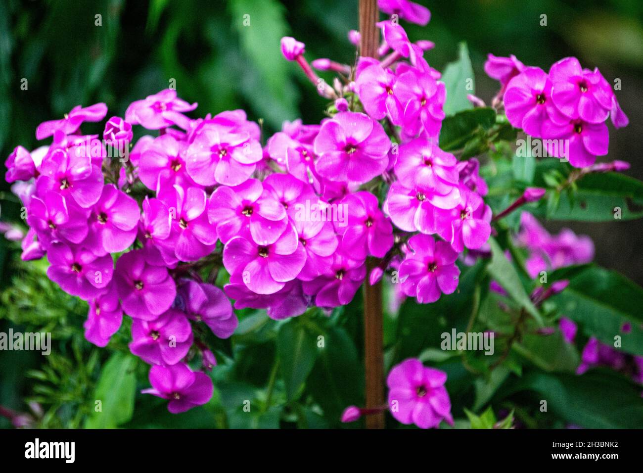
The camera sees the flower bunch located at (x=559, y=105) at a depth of 40 cm.
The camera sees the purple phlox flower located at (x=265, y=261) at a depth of 38 cm.
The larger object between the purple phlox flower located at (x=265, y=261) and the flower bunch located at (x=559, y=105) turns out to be the flower bunch.
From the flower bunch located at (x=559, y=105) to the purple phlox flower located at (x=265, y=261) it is 12 cm.
